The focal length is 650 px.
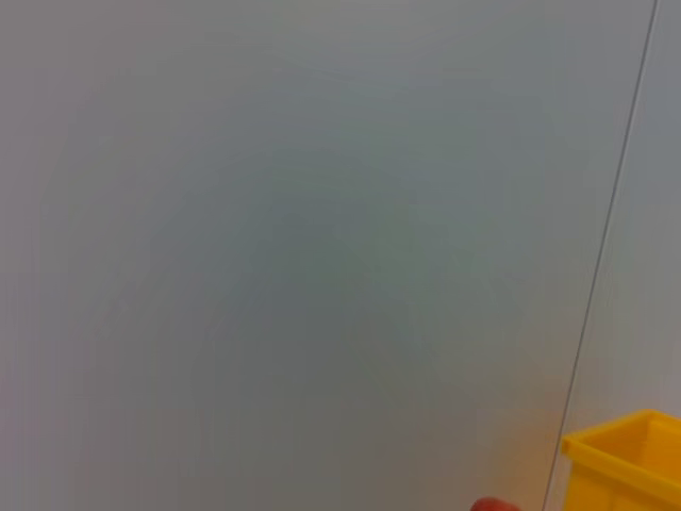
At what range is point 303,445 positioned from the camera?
13.54 inches

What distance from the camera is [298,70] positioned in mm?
300

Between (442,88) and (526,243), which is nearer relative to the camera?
(442,88)

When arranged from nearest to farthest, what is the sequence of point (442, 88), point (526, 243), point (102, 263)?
point (102, 263) → point (442, 88) → point (526, 243)

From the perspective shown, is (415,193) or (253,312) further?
(415,193)

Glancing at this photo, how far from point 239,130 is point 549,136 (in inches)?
8.33

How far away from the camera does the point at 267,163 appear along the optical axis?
0.300m

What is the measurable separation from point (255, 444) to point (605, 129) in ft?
1.000

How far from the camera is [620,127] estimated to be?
1.461 feet

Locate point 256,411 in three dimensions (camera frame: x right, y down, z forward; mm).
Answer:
(-38, 76, 324)

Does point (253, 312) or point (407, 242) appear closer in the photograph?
point (253, 312)

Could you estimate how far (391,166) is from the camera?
1.117 feet

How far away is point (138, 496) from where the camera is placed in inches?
11.70

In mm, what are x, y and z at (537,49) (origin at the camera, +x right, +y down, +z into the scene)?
(120, -123, 385)

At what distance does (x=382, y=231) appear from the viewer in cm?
34.6

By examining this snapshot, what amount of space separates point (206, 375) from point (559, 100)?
0.886 feet

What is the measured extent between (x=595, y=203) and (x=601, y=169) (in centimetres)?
2.3

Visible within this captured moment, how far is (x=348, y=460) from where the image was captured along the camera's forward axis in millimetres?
363

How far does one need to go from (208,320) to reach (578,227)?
10.55 inches

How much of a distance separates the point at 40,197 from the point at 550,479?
0.400 meters

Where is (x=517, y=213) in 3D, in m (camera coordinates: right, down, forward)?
(0.114, -0.028, 0.403)

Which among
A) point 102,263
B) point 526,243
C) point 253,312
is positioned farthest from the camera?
point 526,243

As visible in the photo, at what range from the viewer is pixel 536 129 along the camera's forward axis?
15.67 inches
